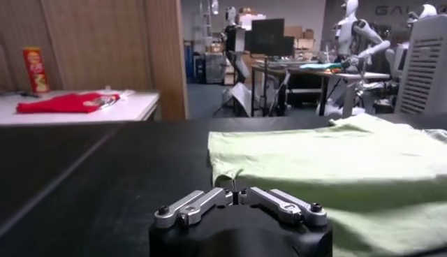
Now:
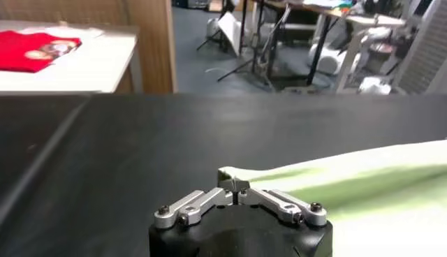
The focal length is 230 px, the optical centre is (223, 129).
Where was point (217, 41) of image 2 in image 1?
[231, 107]
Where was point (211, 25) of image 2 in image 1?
[225, 94]
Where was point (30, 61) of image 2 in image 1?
[85, 106]
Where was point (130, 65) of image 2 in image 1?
[153, 118]
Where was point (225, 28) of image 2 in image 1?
[237, 94]
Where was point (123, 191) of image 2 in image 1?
[143, 161]
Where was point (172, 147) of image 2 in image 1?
[178, 143]
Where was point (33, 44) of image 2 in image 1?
[87, 98]
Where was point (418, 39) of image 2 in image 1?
[401, 86]
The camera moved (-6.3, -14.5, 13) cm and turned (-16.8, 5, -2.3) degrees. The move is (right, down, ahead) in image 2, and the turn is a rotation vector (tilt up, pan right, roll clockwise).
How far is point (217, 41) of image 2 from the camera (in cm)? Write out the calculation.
Match in image 1: (231, 107)
Lens distortion: small
Without the rotation = (231, 107) rotated by (16.8, -5, 2.3) degrees = (213, 35)
Shift in y = 35 - 41 = -6 px, too small to triangulate
Depth by eye: about 342.2 cm
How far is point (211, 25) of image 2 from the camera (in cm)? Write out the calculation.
Match in image 1: (225, 94)
Lens distortion: small
Without the rotation = (225, 94) rotated by (16.8, -5, 2.3) degrees = (207, 19)
Shift in y = 19 - 25 = -6 px, too small to triangulate
Depth by eye: about 356.6 cm
